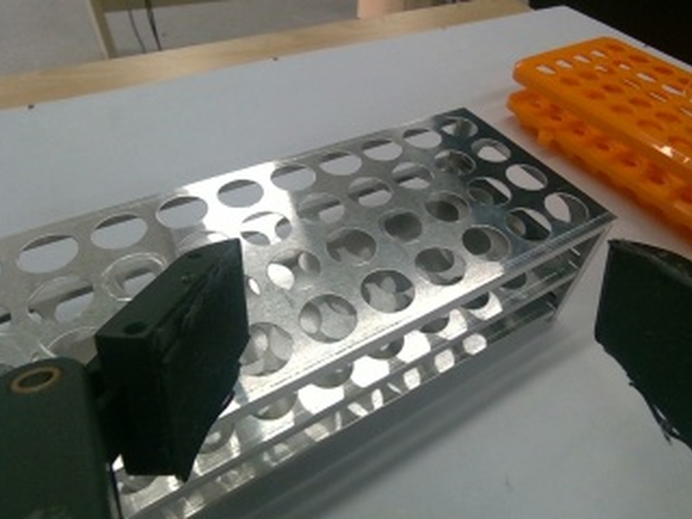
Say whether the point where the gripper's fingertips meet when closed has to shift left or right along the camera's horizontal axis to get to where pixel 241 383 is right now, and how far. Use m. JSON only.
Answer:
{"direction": "left", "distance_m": 0.047}

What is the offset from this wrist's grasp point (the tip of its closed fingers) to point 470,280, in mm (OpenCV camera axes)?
(27, 1, 52)

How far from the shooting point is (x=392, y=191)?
0.193m

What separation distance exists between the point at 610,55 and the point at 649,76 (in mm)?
37

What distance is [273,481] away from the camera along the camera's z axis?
0.598 ft

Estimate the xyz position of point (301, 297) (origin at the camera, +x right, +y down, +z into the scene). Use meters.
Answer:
(-0.014, 0.012, 0.154)

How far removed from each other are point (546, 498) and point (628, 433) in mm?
53

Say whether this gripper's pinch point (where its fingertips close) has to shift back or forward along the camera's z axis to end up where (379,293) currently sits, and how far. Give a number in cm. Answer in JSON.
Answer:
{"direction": "forward", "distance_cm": 4.9}

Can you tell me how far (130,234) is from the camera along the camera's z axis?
0.590 ft

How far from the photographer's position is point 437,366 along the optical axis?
201 mm

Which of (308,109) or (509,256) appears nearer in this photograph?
(509,256)

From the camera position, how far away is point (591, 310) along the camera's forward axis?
0.247 m

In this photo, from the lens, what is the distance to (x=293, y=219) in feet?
0.587

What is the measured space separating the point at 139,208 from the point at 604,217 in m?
0.186

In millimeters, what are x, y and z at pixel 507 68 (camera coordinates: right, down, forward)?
(156, -185, 442)

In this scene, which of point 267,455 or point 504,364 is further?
point 504,364

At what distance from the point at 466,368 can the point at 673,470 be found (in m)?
0.095

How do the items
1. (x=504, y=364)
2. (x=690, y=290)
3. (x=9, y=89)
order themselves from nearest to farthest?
1. (x=690, y=290)
2. (x=504, y=364)
3. (x=9, y=89)

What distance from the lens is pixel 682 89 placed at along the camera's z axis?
331mm

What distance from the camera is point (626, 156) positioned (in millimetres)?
313

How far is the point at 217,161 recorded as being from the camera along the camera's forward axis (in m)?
0.324

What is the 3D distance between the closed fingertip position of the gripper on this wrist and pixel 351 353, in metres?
0.042

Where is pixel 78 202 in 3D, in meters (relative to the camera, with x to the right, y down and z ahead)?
(-0.160, -0.035, 0.290)

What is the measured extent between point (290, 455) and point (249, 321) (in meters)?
0.061

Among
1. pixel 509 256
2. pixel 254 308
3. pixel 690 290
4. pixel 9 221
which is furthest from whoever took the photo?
pixel 9 221

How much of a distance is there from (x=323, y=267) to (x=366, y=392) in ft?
0.161
